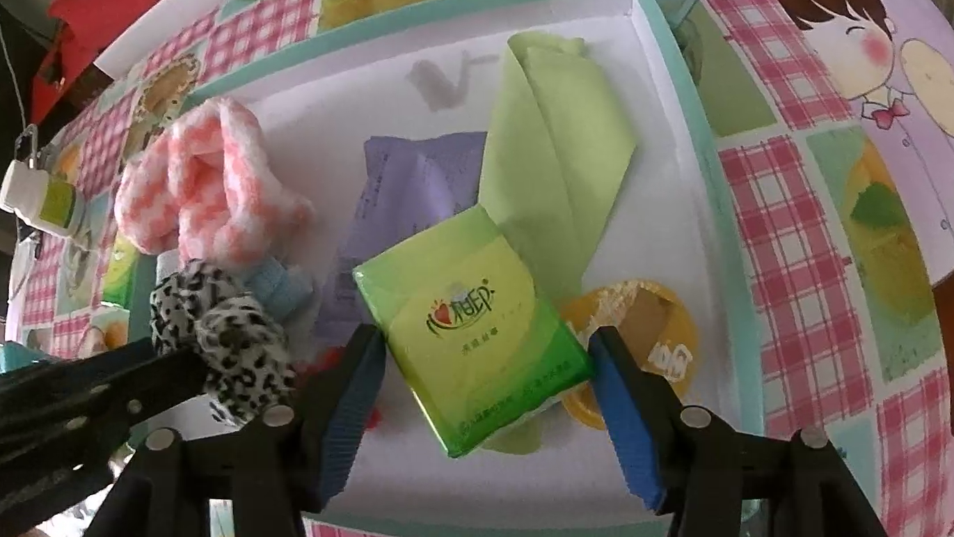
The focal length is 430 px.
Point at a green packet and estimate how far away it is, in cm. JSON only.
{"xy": [479, 349], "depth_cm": 10.8}
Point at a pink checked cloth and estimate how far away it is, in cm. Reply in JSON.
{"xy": [204, 192], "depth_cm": 19.1}
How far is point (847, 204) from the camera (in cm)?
13.5
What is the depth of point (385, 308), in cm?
11.7
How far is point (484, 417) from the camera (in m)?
0.10
